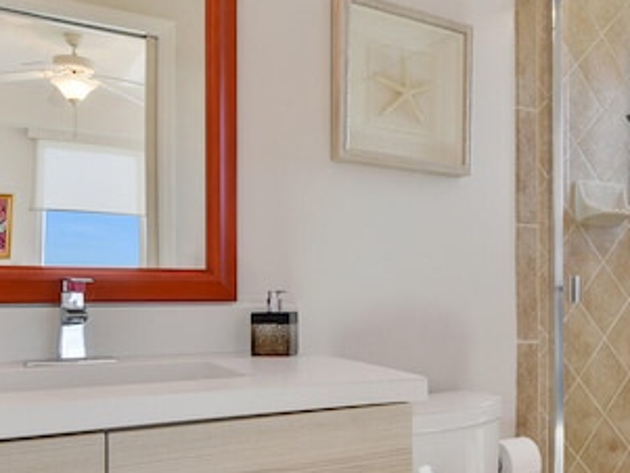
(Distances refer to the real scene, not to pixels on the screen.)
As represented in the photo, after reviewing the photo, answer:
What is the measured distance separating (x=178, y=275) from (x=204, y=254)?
0.07 meters

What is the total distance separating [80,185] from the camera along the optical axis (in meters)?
1.32

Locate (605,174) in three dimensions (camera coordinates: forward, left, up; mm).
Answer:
(1882, -884, 187)

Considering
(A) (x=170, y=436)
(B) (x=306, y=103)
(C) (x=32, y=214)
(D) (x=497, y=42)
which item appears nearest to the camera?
(A) (x=170, y=436)

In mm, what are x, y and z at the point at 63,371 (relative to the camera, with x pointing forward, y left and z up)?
(1157, 425, -236)

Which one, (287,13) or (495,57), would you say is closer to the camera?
(287,13)

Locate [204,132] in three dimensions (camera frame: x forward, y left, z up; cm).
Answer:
(140, 22, 21)

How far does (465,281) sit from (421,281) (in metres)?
0.14

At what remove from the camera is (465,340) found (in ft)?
5.43

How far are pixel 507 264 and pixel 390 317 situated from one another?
1.36 ft

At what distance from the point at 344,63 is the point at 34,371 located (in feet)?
3.00

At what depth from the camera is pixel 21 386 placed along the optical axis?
44.0 inches

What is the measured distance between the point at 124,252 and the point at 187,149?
0.25m

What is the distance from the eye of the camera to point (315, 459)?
835mm

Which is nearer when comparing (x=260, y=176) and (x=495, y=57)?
(x=260, y=176)

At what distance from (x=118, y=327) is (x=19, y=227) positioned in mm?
252

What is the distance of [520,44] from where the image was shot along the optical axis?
1816mm

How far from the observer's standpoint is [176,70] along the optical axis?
1405 mm

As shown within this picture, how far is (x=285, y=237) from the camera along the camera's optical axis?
1461mm

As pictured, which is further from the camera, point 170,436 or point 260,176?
point 260,176

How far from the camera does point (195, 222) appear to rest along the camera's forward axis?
4.55 feet

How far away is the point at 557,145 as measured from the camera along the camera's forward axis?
183 cm

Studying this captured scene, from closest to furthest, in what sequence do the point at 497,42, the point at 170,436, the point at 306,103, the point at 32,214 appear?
the point at 170,436
the point at 32,214
the point at 306,103
the point at 497,42
